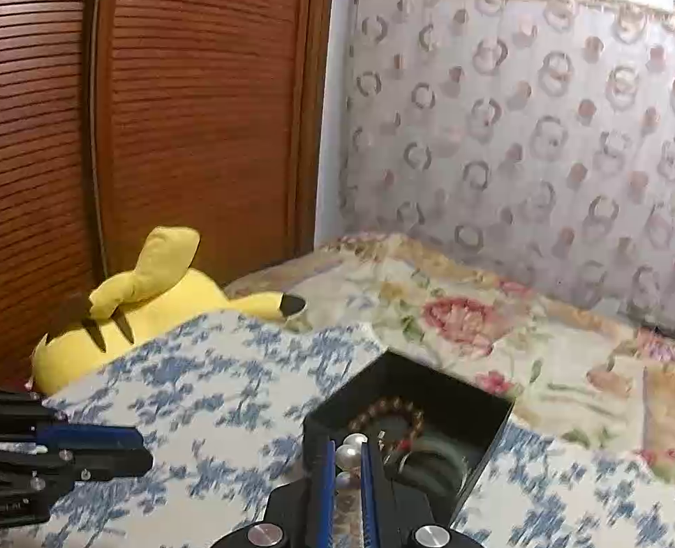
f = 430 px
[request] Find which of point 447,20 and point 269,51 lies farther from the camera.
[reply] point 447,20
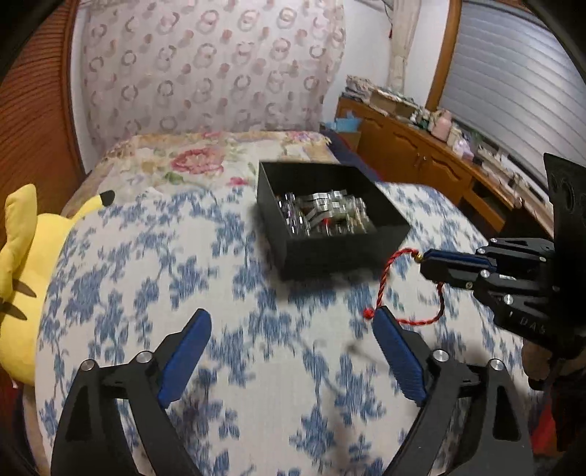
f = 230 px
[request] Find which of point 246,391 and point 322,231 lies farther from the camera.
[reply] point 322,231
